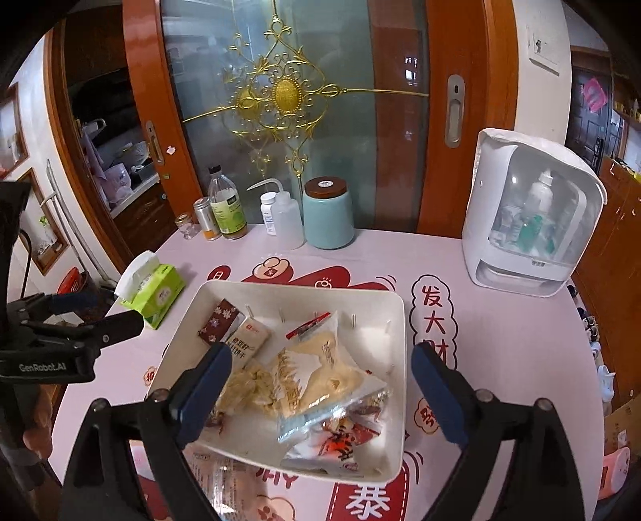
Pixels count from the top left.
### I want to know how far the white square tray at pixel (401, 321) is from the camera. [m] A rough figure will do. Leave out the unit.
0.30

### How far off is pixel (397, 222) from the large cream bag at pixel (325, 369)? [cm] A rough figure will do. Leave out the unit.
45

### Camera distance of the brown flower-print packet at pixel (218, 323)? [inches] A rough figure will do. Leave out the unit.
15

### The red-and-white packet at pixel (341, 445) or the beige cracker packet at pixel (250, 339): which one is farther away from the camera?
beige cracker packet

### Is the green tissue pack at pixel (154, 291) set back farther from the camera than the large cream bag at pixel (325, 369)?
Yes

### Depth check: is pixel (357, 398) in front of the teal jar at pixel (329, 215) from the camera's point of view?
Yes

